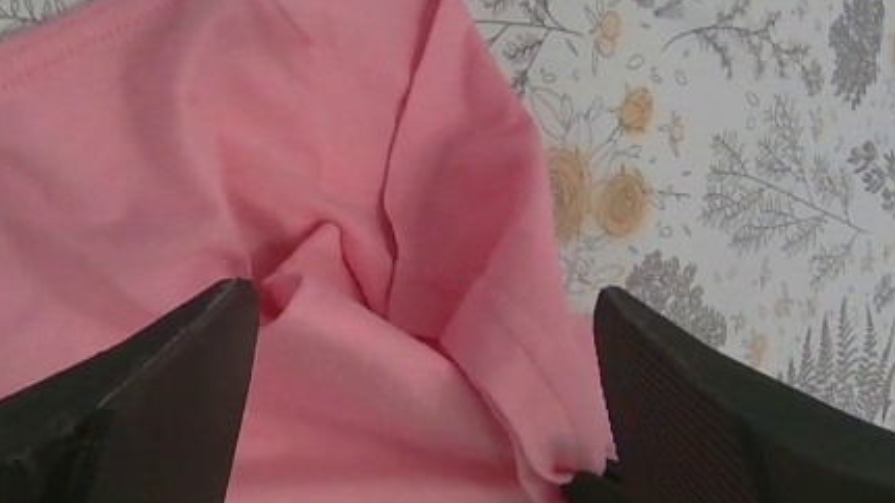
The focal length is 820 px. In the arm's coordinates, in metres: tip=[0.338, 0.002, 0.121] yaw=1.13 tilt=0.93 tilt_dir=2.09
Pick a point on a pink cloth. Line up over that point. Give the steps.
Pink cloth: pixel (283, 111)
Going straight down, the gripper lands at: (227, 227)
Error right in the picture ~ 0.027 m
Error up in the picture ~ 0.029 m
Picture right, in the arm's axes = (cos(yaw), sin(yaw)) = (cos(1.13), sin(1.13)) = (0.427, 0.904)
Picture up, in the arm's axes = (-sin(yaw), cos(yaw)) = (-0.904, 0.427)
Move = error right * picture right + error up * picture up = 0.027 * (0.427, 0.904) + 0.029 * (-0.904, 0.427) = (-0.015, 0.037) m
Goal = tip + move = (0.338, 0.002) + (-0.015, 0.037) = (0.323, 0.039) m
Distance to move = sqrt((-0.015)**2 + 0.037**2) = 0.040 m
Already lined up (within 0.02 m)? 0.040 >= 0.02, so no
